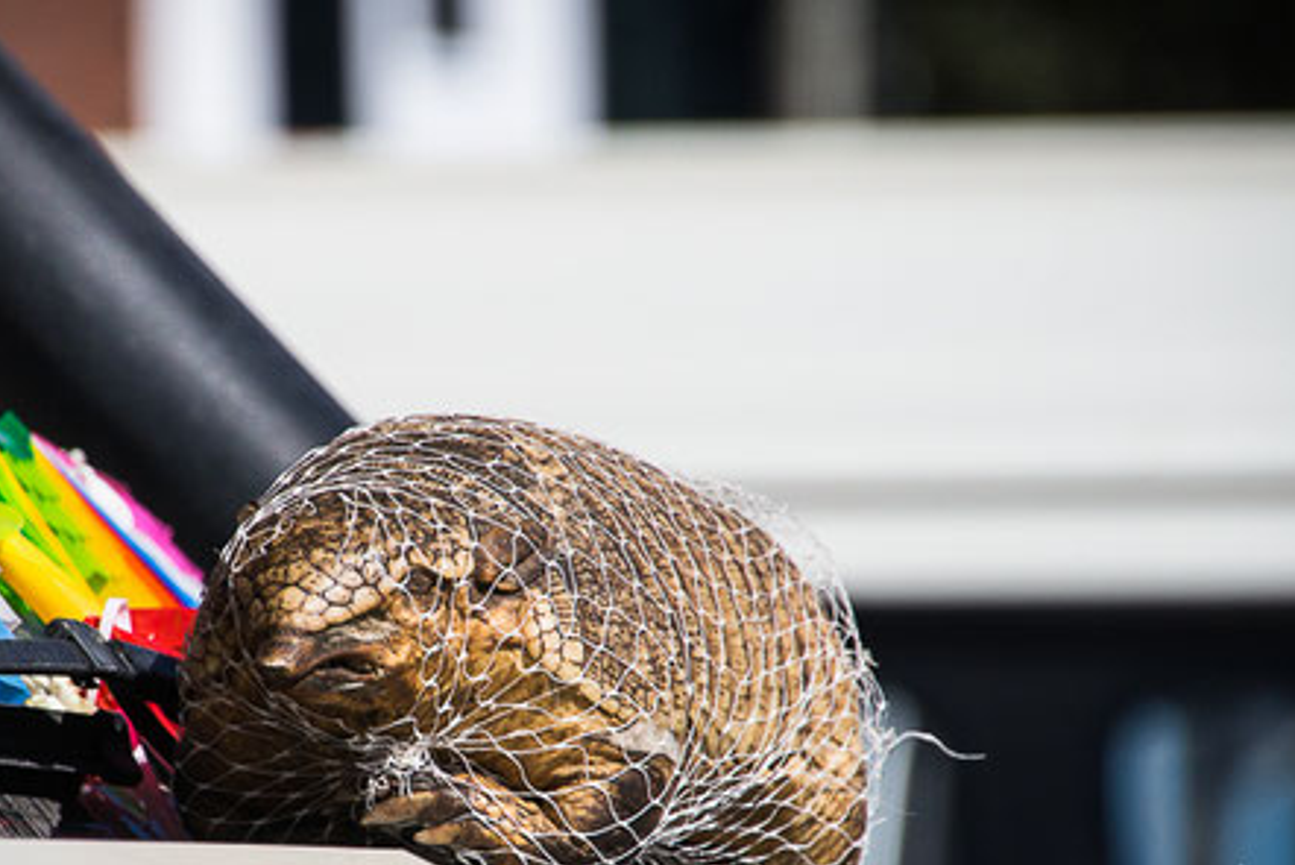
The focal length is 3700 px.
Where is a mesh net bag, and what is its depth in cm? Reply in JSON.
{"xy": [534, 675], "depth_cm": 150.0}
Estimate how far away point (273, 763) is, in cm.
147.2
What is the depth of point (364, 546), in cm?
146.0
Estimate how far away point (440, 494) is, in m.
1.51
